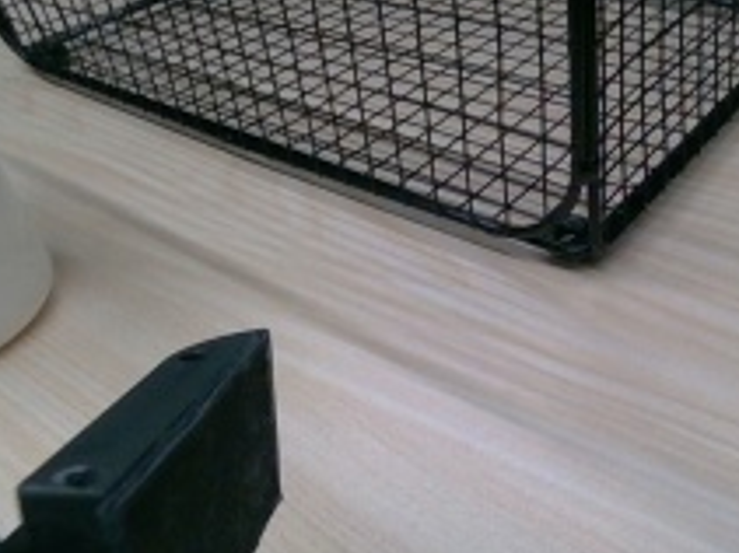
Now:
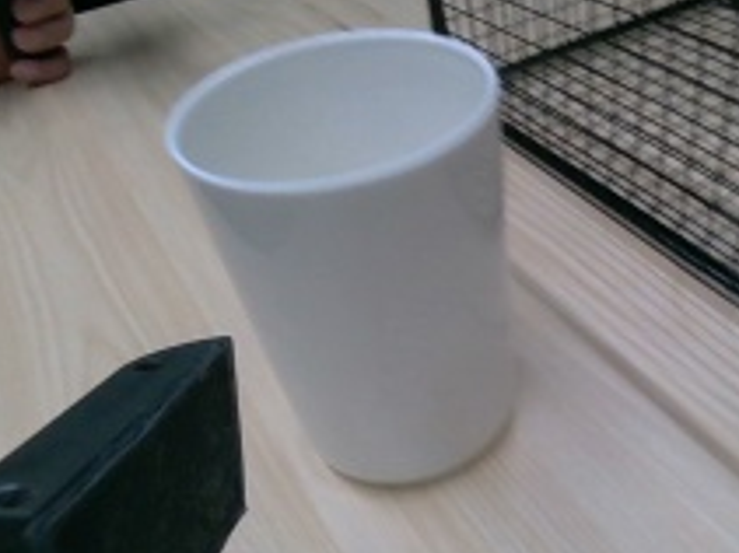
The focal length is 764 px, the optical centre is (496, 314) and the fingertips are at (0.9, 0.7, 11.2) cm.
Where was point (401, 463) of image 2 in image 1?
out of view
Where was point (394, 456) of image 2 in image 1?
out of view
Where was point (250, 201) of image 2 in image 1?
out of view
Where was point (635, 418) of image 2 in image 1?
[178, 275]
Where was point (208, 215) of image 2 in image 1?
out of view
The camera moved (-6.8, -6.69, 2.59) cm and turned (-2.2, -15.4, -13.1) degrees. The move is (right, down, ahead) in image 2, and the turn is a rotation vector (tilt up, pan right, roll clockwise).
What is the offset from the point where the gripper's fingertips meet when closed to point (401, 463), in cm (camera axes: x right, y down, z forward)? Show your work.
In image 1: out of view, so can't triangulate
Estimated depth: about 20.5 cm
Right of the camera = (x - centre x) * depth / focal length = (401 - 496) * 20.5 / 764 = -2.5 cm
Down from the camera = (y - centre y) * depth / focal length = (463 - 314) * 20.5 / 764 = 4.0 cm
Offset = (right, down, depth) - fingertips = (-2.5, 4.0, 20.5) - (0.9, 0.7, 11.2) = (-3.4, 3.3, 9.3) cm
Is that point where the fingertips would close? no
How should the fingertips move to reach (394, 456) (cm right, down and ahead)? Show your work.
In image 1: out of view, so can't triangulate
Estimated depth: about 20.2 cm
Right of the camera = (x - centre x) * depth / focal length = (394 - 496) * 20.2 / 764 = -2.7 cm
Down from the camera = (y - centre y) * depth / focal length = (456 - 314) * 20.2 / 764 = 3.8 cm
Offset = (right, down, depth) - fingertips = (-2.7, 3.8, 20.2) - (0.9, 0.7, 11.2) = (-3.6, 3.1, 9.0) cm
Is that point where the fingertips would close? no
